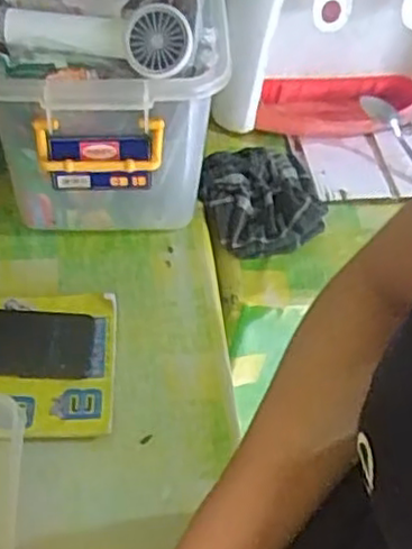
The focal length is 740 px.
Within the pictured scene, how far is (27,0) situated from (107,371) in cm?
34.1

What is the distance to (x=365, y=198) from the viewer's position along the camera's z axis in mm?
941

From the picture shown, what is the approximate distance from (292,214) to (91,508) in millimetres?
403

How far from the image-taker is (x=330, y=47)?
3.177 feet

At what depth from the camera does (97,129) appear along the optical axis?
2.263 ft

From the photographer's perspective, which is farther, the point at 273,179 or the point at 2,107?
the point at 273,179

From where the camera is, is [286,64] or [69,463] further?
[286,64]

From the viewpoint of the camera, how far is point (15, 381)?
0.686m

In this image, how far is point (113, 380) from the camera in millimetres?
685

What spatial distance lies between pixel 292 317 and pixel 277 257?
0.070 metres

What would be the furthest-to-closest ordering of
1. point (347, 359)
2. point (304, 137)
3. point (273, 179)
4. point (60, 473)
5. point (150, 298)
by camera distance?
1. point (304, 137)
2. point (273, 179)
3. point (150, 298)
4. point (60, 473)
5. point (347, 359)

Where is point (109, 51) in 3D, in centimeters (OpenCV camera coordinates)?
(-8.6, -19.6, 67.2)

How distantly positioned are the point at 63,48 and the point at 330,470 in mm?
434

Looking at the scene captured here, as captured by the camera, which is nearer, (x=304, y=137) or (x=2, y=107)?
(x=2, y=107)

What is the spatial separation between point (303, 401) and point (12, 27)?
1.438 feet

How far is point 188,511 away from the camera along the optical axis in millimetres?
629

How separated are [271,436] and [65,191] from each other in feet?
1.388

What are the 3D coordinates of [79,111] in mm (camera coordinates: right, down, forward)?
(-111, -142, 659)

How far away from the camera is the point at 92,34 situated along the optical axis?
66.4cm

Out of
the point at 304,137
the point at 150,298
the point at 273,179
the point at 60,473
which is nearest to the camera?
the point at 60,473

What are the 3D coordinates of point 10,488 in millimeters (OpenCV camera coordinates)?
(-166, 183, 612)

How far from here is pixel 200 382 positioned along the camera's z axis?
709mm

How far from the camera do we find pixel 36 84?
2.140 feet
